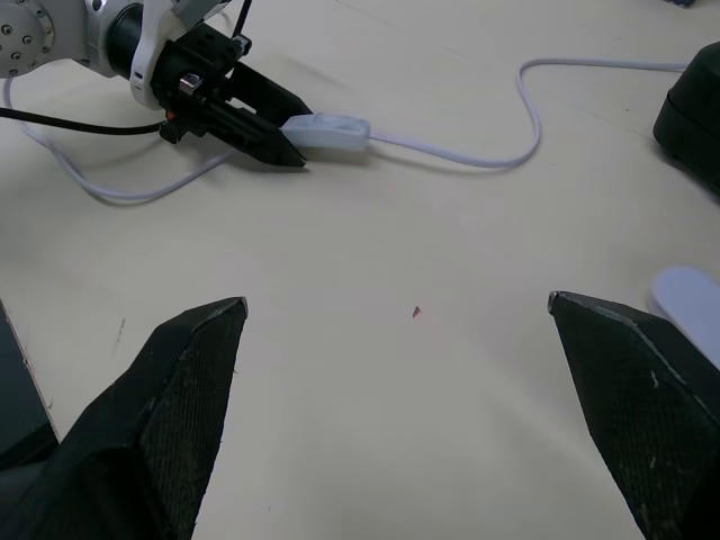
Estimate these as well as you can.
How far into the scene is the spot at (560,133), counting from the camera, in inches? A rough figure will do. 12
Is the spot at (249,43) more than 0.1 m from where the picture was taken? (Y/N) Y
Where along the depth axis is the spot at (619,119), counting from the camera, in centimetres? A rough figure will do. 32
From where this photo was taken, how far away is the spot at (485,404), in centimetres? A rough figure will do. 18
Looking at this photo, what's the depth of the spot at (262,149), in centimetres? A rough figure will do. 28
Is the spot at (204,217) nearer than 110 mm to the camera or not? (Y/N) N
